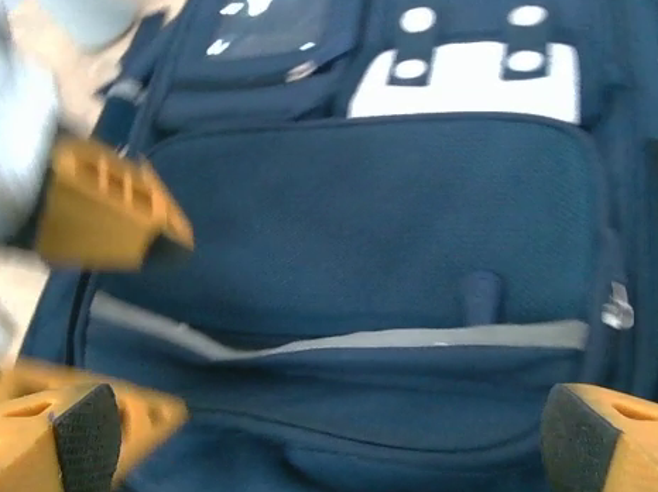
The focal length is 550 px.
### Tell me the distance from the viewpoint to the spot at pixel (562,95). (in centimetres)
25.6 cm

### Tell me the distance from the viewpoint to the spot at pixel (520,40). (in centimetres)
28.1 cm

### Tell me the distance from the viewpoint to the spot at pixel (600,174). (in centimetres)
22.7 cm

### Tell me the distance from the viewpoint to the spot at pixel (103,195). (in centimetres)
18.3 cm

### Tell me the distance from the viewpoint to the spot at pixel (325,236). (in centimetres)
24.8 cm

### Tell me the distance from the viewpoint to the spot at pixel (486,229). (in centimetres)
22.9 cm

